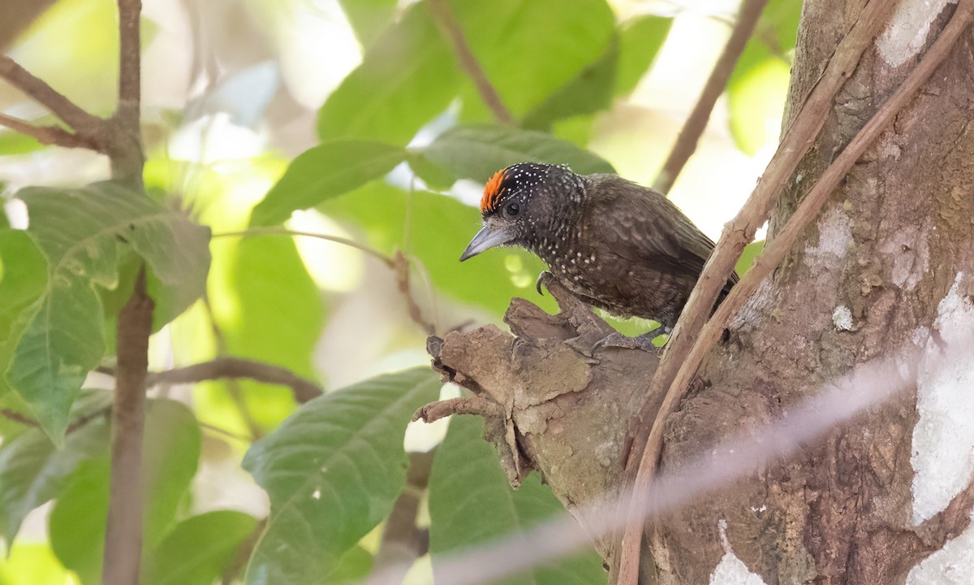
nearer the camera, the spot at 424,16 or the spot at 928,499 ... spot at 928,499
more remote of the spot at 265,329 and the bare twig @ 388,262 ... spot at 265,329
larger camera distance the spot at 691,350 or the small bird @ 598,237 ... small bird @ 598,237
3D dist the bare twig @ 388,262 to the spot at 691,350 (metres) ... 0.14
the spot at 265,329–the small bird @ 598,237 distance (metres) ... 0.12
